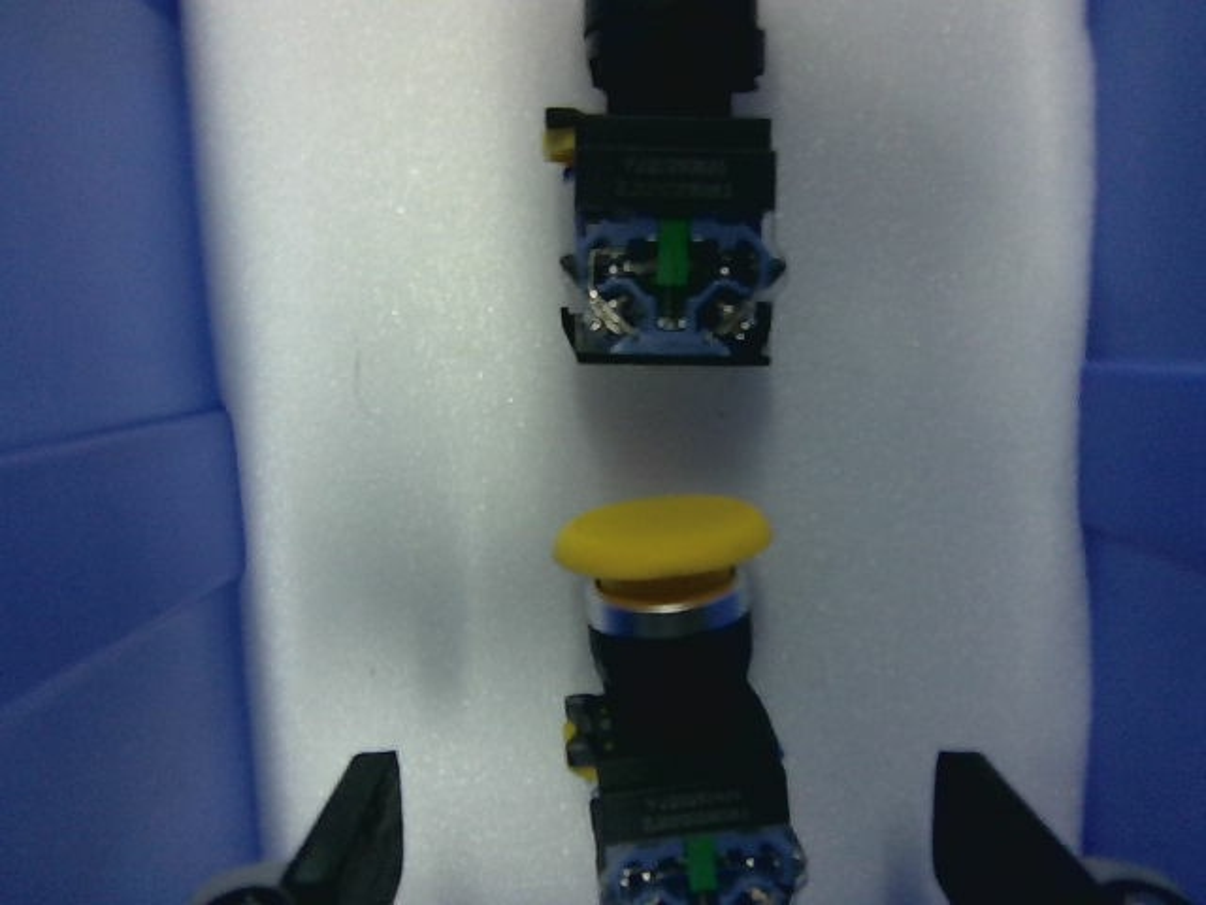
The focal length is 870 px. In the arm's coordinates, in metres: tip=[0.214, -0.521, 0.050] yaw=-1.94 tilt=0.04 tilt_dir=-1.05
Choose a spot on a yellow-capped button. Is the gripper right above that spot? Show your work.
Yellow-capped button: at (651, 538)
Where the gripper would land: (675, 769)
Error right in the picture: about -0.004 m
Error up in the picture: about 0.044 m
Picture right, in the arm's axes = (cos(yaw), sin(yaw)) = (cos(-1.94), sin(-1.94)) = (-0.361, -0.933)
Picture up, in the arm's axes = (-sin(yaw), cos(yaw)) = (0.933, -0.361)
Move = error right * picture right + error up * picture up = -0.004 * (-0.361, -0.933) + 0.044 * (0.933, -0.361) = (0.042, -0.012) m
New position = tip + move = (0.214, -0.521) + (0.042, -0.012) = (0.256, -0.533) m
Length of the move = sqrt(0.042^2 + (-0.012)^2) = 0.044 m
Lined up (within 0.02 m)? 0.044 >= 0.02, so no
